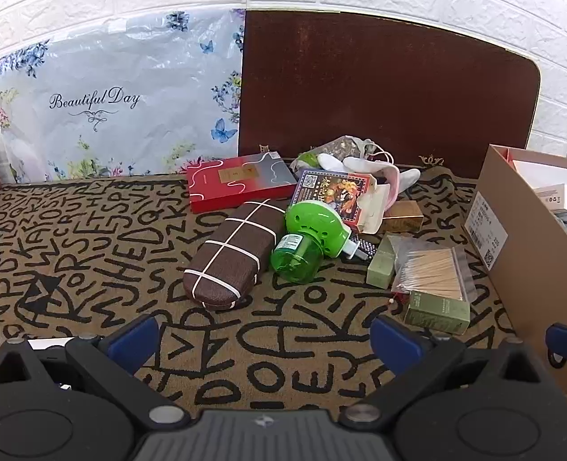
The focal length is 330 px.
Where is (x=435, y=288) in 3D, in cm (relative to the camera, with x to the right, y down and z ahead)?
(15.0, 5.6, 30.0)

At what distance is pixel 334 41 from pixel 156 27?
9.71 inches

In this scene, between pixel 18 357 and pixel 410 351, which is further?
pixel 410 351

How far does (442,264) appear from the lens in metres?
0.326

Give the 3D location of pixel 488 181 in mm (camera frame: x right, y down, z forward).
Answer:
(236, -56, 326)

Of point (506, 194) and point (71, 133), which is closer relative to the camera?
point (506, 194)

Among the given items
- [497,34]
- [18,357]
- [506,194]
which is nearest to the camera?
[18,357]

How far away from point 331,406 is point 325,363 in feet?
0.130

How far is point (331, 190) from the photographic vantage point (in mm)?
376

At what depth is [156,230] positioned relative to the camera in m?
0.382

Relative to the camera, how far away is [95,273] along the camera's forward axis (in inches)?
12.58

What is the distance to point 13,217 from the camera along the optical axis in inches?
15.72

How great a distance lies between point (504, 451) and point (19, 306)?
402 millimetres

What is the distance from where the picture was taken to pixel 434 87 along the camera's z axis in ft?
1.417

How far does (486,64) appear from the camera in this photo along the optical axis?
0.400 metres

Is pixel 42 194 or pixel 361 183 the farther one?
pixel 42 194

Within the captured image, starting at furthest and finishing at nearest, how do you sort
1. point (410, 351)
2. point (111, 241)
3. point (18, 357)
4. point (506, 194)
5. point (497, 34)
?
point (497, 34)
point (111, 241)
point (506, 194)
point (410, 351)
point (18, 357)

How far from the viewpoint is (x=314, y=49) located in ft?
1.338

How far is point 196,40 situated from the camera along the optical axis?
15.46 inches

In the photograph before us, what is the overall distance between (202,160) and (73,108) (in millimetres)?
242

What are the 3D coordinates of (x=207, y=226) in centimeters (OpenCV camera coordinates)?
(-9.1, -0.5, 39.0)

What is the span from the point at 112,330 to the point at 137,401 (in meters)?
0.242

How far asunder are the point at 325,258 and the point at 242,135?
24.0 cm
